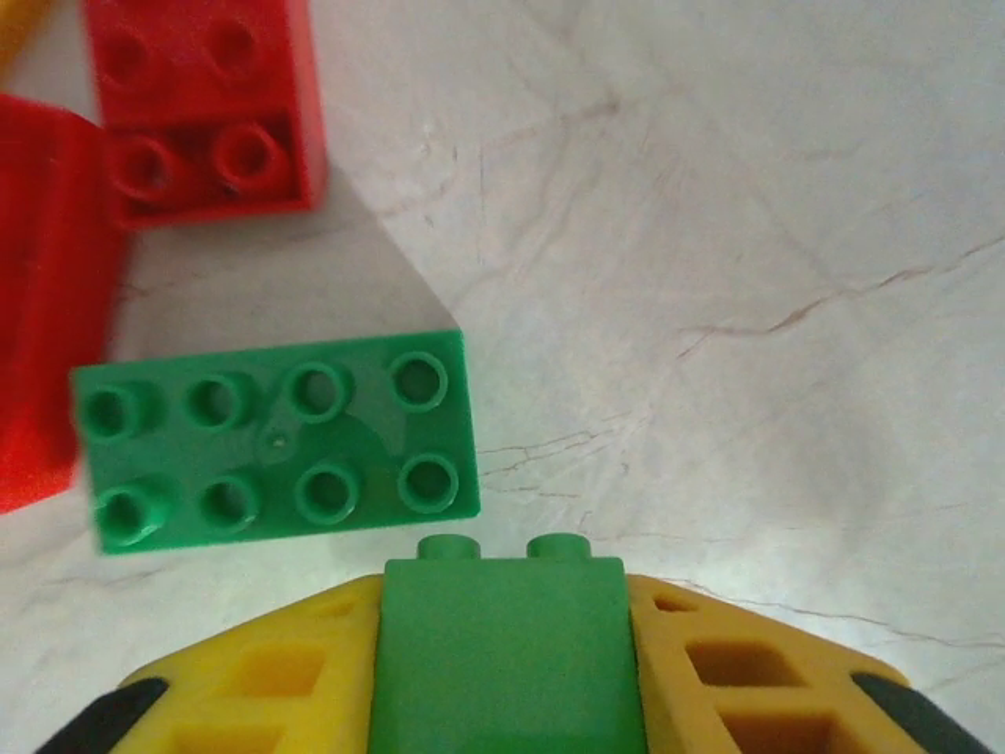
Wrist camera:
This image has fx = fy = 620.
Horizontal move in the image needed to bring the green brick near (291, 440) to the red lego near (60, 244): left.
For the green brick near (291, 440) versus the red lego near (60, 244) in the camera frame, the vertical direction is down.
